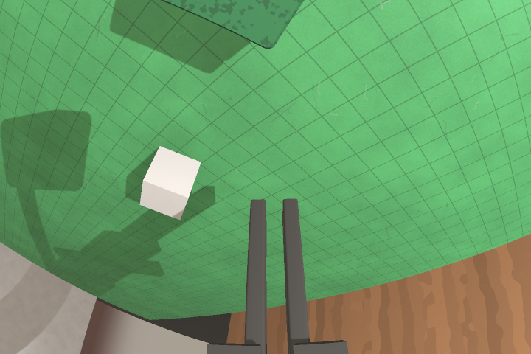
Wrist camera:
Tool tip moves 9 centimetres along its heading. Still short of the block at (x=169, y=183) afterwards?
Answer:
No
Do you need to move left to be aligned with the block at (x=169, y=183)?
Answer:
Yes
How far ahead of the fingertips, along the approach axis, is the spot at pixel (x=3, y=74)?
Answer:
6.6 centimetres
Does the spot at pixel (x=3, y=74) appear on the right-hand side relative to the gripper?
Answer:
No
